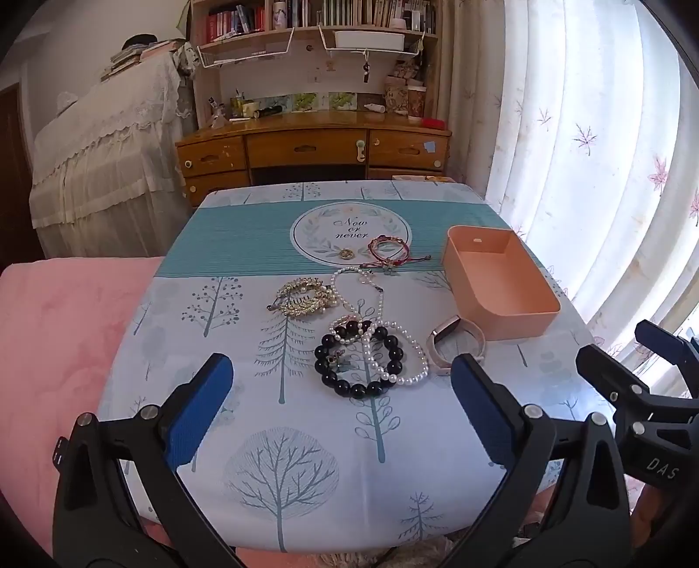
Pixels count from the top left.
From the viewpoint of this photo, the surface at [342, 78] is 117.8 cm away.
